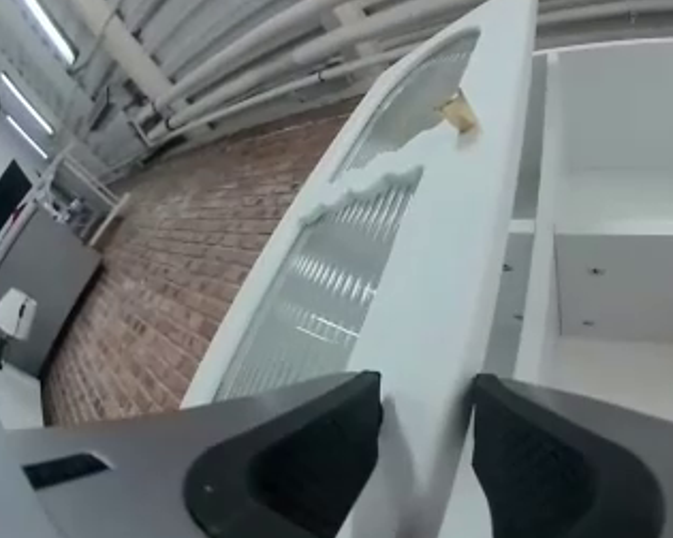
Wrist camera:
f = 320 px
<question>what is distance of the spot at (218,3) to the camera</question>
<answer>160.4 cm</answer>
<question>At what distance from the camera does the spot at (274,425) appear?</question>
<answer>7.6 cm</answer>
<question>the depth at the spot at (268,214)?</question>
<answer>113.0 cm</answer>
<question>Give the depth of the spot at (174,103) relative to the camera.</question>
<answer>207.2 cm</answer>
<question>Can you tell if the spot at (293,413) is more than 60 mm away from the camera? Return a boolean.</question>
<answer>true</answer>
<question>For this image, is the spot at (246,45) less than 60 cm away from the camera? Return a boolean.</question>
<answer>false</answer>
